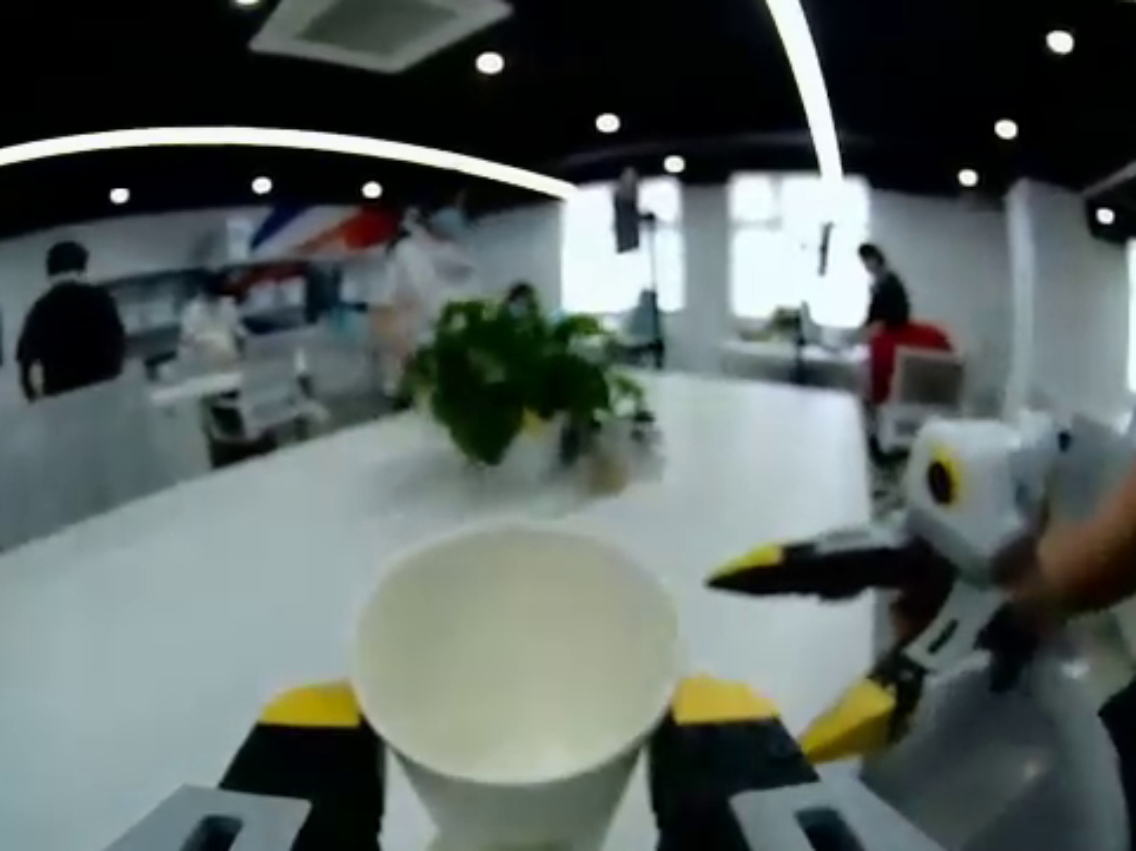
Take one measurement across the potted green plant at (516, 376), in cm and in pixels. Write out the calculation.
True size ≈ 29.2 cm
Opposite edges: (446, 428), (595, 320)
Apparent size = √((595 − 446)² + (428 − 320)²) = 184 px
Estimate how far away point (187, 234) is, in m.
3.941
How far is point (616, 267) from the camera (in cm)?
527.7
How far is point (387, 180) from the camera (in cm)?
540.1
